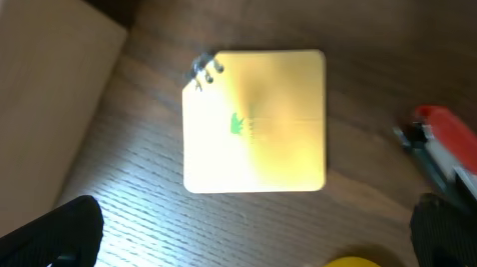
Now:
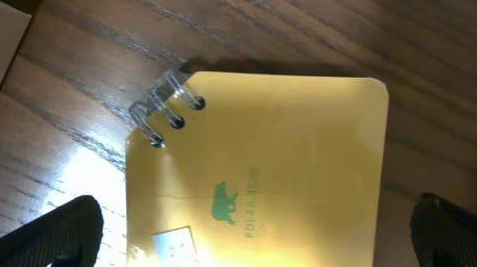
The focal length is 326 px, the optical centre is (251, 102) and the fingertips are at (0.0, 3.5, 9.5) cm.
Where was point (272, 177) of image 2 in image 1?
[262, 108]
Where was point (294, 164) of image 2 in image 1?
[274, 100]
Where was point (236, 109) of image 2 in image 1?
[241, 70]
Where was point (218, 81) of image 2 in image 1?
[231, 56]
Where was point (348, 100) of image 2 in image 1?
[302, 62]
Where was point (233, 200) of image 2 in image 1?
[241, 122]
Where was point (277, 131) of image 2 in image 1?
[263, 82]
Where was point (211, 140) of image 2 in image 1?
[229, 88]
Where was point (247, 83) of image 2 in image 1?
[246, 56]
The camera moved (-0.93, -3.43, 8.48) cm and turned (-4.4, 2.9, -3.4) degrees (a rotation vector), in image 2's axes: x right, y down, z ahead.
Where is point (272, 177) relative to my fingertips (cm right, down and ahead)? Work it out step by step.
Same point in image 1: (262, 108)
Lens distortion: small
With the camera's turn undone = (262, 108) rotated by (4.4, -2.9, 3.4) degrees = (246, 83)
Disparity in y = 83 - 177 = -94 px
Pixels from centre = 83 - 102 = -19 px
Depth = (focal length × move down - pixels from centre × move ahead) / disparity = (326 × (-3.43) - (-19) × 8.48) / (-94) = (-1118.18 - (-161.12)) / (-94) = -957.06 / (-94) = 10.2 cm
Right of the camera = (x - centre x) × depth / focal length = (272 - 251) × 10.2 / 326 = 0.7 cm
Down from the camera = (y - centre y) × depth / focal length = (177 - 102) × 10.2 / 326 = 2.3 cm
Offset = (right, down, depth) - fingertips = (0.7, 2.3, 10.2) - (0.0, 3.5, 9.5) = (0.7, -1.2, 0.7) cm
Would closing now pinch that exact spot? maybe
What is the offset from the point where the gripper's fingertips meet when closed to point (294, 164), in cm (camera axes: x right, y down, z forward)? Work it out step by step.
Same point in image 1: (274, 100)
Lens distortion: small
With the camera's turn undone = (274, 100) rotated by (4.4, -2.9, 3.4) degrees = (258, 76)
Disparity in y = 76 - 164 = -88 px
Pixels from centre = 76 - 102 = -26 px
Depth = (focal length × move down - pixels from centre × move ahead) / disparity = (326 × (-3.43) - (-26) × 8.48) / (-88) = (-1118.18 - (-220.48)) / (-88) = -897.7 / (-88) = 10.2 cm
Right of the camera = (x - centre x) × depth / focal length = (294 - 251) × 10.2 / 326 = 1.3 cm
Down from the camera = (y - centre y) × depth / focal length = (164 - 102) × 10.2 / 326 = 1.9 cm
Offset = (right, down, depth) - fingertips = (1.3, 1.9, 10.2) - (0.0, 3.5, 9.5) = (1.3, -1.6, 0.7) cm
Would closing now pinch that exact spot? maybe
